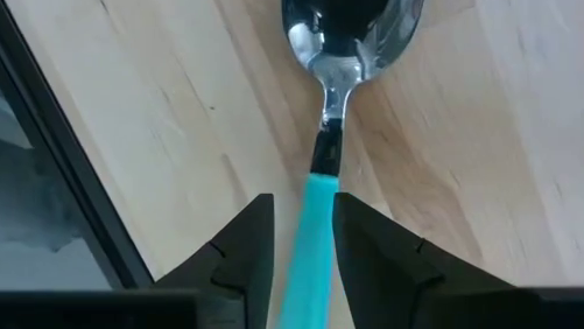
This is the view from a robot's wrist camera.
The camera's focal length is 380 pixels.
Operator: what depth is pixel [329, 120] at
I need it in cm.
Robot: around 11.3 cm
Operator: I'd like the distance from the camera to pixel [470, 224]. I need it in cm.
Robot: around 12.3 cm
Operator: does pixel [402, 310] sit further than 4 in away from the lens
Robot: no
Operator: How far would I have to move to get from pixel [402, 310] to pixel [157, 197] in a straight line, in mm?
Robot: around 102 mm
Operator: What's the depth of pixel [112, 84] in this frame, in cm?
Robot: around 12.8 cm
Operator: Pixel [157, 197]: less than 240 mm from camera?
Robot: yes
